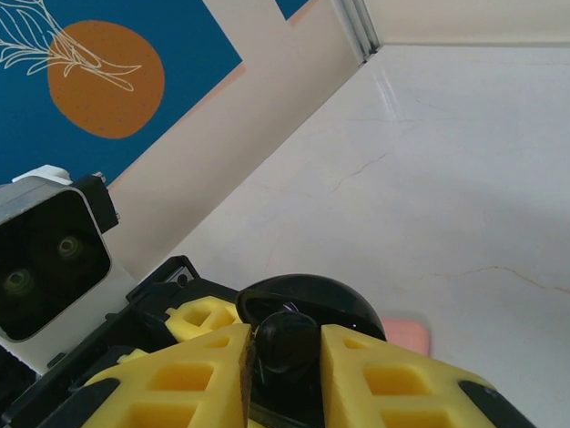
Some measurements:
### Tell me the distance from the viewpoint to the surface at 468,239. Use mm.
The surface at 468,239 lies at roughly 340 millimeters from the camera.

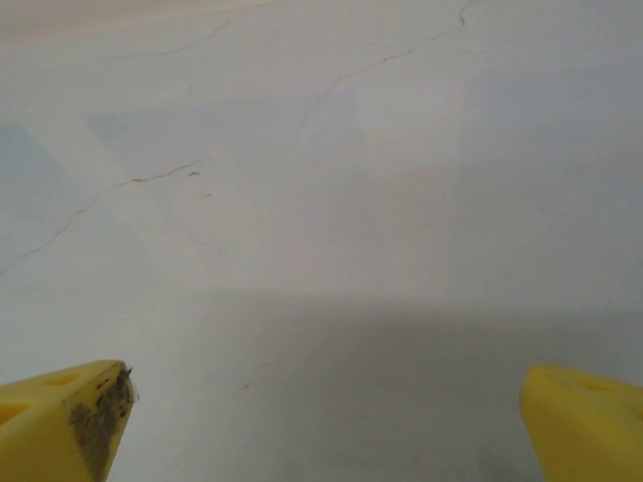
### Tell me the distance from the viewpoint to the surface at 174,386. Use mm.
The surface at 174,386 lies at roughly 166 millimeters from the camera.

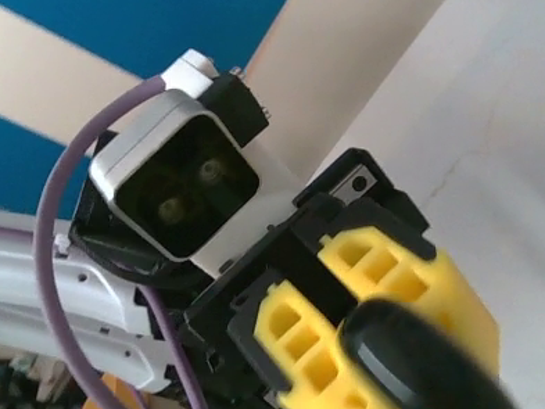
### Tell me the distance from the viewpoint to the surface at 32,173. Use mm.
The surface at 32,173 lies at roughly 705 millimeters from the camera.

